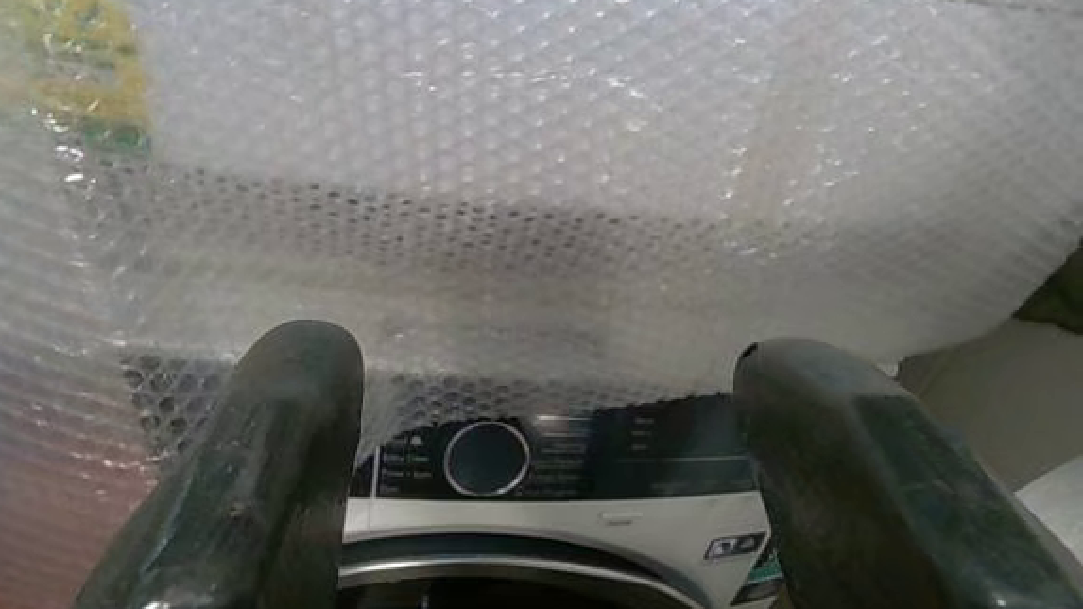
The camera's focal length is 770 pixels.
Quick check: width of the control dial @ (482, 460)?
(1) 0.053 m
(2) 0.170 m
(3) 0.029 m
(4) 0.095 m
1
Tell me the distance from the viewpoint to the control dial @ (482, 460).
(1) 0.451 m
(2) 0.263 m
1
